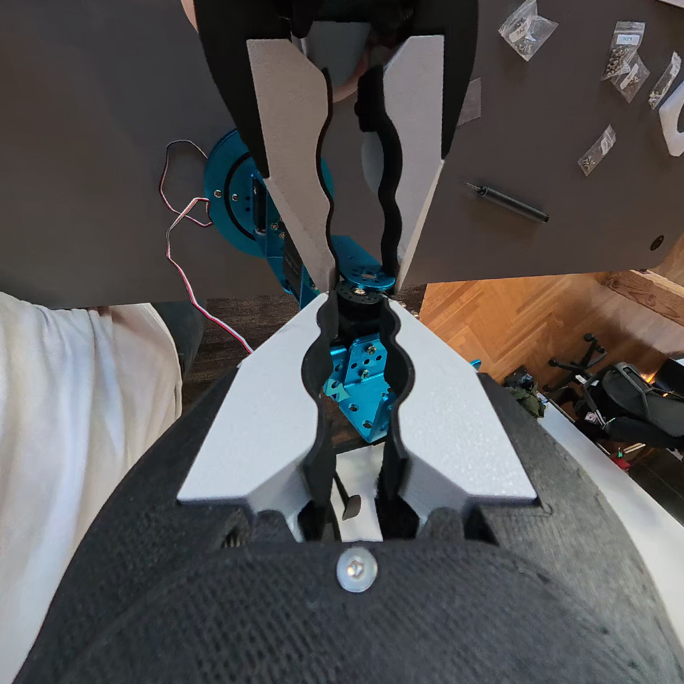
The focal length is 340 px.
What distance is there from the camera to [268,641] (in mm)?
45

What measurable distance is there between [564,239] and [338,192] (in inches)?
17.85

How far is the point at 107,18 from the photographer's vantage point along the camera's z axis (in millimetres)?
274

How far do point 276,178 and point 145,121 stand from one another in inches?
11.19

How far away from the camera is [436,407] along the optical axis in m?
0.082

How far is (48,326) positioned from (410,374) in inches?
16.13

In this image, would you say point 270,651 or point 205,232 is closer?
point 270,651

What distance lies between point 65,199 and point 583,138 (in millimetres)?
665

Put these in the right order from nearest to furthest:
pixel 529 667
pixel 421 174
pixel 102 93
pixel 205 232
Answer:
1. pixel 529 667
2. pixel 421 174
3. pixel 102 93
4. pixel 205 232

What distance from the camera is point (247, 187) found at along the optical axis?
0.312 meters

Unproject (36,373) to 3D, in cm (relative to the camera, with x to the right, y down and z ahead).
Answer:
(-25.8, 2.6, 30.9)

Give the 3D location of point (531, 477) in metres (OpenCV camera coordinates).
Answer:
(0.038, 0.026, 0.066)

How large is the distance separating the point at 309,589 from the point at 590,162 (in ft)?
2.268

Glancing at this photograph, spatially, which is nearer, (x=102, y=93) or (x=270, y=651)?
(x=270, y=651)

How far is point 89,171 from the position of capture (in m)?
0.329

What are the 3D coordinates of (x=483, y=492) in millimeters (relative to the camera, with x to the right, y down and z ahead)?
(27, 28, 64)

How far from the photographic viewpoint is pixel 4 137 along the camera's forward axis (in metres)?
0.298

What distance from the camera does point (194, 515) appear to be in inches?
2.52

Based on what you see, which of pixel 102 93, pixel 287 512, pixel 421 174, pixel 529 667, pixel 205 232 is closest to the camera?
pixel 529 667

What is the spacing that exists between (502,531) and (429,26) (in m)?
0.154

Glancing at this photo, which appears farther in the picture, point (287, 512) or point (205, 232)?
point (205, 232)

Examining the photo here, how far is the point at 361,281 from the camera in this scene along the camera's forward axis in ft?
0.496

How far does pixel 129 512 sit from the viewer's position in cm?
6.5
